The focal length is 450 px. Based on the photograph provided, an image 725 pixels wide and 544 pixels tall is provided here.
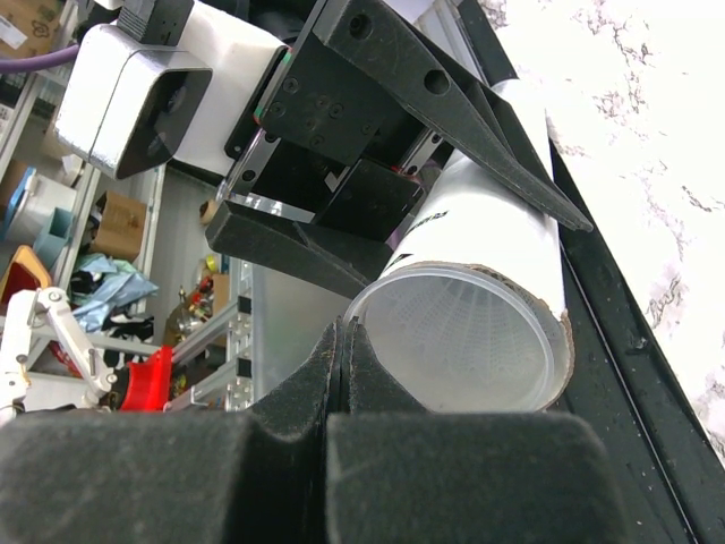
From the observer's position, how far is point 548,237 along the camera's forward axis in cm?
16.5

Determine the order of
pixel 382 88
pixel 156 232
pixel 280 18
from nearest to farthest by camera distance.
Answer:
pixel 382 88, pixel 280 18, pixel 156 232

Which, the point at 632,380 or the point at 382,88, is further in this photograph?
the point at 632,380

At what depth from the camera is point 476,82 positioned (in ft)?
0.624

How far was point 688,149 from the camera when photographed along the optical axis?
34.5 centimetres

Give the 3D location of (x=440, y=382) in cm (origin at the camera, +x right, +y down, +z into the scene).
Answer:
(2.7, 3.9, 16.0)

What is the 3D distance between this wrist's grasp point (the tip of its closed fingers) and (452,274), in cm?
4.2

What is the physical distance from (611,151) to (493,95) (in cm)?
25.0

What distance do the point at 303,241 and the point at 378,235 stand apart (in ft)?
0.189

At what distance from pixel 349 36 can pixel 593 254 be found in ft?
1.039

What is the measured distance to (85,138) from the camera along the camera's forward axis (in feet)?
0.443

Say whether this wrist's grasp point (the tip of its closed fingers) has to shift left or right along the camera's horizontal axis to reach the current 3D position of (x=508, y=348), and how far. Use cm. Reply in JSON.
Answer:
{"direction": "right", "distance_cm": 5.5}

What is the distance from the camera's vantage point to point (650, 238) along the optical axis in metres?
0.346

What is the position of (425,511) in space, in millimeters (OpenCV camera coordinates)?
(4, 16, 30)

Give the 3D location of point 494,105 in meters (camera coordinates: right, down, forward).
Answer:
(0.059, -0.078, 0.204)

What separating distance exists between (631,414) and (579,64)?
1.100 feet

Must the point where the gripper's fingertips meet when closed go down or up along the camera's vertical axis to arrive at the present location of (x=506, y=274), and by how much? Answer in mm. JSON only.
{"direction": "up", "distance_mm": 20}

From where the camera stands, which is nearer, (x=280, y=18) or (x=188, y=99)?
(x=188, y=99)

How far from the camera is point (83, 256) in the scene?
1.937 m

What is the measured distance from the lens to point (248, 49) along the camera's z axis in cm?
16.2

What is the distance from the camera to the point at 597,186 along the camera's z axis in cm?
39.0

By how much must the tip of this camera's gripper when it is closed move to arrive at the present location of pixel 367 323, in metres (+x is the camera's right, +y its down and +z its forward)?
(0.007, -0.003, 0.002)

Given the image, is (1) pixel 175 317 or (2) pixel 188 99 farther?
(1) pixel 175 317

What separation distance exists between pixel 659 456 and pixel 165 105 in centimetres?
36.1

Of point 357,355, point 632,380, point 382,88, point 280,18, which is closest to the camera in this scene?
point 357,355

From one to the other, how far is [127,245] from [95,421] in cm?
227.9

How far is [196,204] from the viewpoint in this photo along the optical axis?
263.3cm
